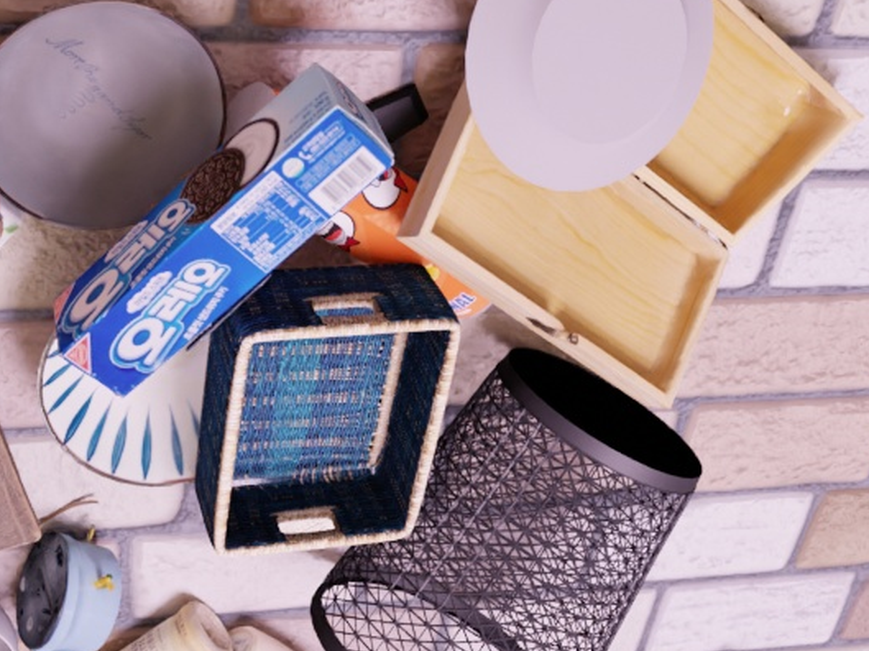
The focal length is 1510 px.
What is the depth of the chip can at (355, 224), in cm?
96.9
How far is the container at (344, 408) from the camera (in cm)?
98.0
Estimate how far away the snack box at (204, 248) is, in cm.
88.9
